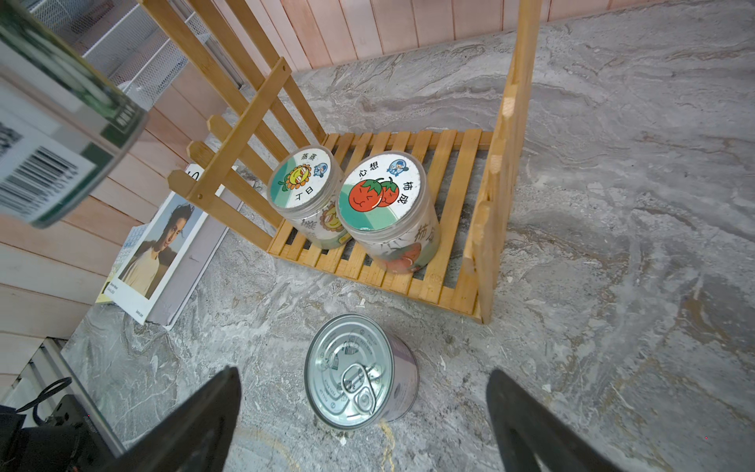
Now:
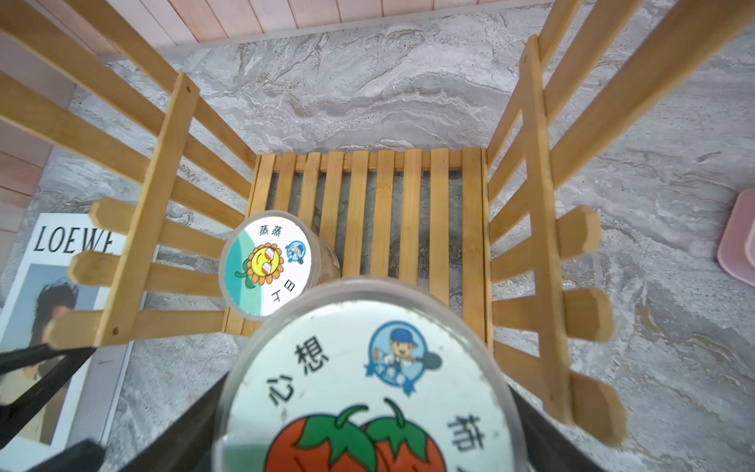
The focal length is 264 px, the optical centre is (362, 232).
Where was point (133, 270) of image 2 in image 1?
[219, 163]
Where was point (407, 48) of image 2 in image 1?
[467, 58]
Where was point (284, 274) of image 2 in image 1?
[308, 183]
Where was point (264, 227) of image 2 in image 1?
[305, 154]
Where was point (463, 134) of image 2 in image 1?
hidden
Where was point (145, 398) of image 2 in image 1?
[208, 293]
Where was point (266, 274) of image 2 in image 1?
[296, 182]
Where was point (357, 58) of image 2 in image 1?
[423, 69]
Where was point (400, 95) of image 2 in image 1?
[452, 94]
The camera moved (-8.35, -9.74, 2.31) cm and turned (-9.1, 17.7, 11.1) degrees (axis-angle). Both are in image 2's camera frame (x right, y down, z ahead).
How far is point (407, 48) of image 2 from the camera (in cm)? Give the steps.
Match in image 1: (467, 58)
Lens distortion: small, but non-square pixels can throw off triangulation
Estimated depth ~ 38.3 cm
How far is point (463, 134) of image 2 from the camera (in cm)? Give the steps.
Match in image 1: hidden, so can't triangulate
Estimated depth ~ 32.8 cm
